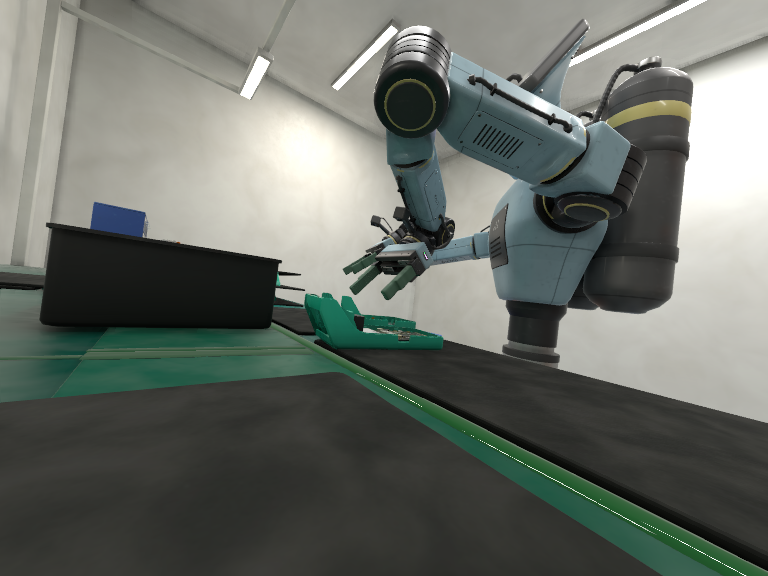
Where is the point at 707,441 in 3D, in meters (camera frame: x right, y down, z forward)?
(0.201, 0.095, 0.178)

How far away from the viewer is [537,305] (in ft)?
2.052

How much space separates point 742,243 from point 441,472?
2793mm

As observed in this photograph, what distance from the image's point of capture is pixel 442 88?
1.084 feet

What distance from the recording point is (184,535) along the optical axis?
0.229 feet

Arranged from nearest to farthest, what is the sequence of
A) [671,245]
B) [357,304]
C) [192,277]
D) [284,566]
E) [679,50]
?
[284,566] < [192,277] < [671,245] < [679,50] < [357,304]

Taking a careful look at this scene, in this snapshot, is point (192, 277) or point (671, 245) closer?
point (192, 277)

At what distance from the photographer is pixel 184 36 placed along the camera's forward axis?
2.256 metres

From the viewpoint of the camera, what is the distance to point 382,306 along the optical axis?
3.649 meters

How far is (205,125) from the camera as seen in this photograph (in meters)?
2.376

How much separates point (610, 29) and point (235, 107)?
285.1 centimetres

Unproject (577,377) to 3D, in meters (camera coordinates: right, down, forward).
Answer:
(0.215, 0.099, 0.317)

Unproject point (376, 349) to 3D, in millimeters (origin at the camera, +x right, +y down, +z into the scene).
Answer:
(-9, 73, 340)

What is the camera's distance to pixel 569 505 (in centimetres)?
10.7

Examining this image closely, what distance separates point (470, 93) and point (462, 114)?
0.025 m

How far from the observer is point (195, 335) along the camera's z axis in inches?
12.39

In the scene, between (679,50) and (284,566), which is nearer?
(284,566)

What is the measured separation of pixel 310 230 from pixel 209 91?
138.3 centimetres

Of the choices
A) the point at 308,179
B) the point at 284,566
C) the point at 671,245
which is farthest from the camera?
the point at 308,179

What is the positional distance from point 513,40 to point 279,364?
2.729 metres

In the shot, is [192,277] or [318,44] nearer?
[192,277]

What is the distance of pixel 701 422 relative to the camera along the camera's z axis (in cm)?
21.3

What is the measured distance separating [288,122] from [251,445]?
3.281 metres
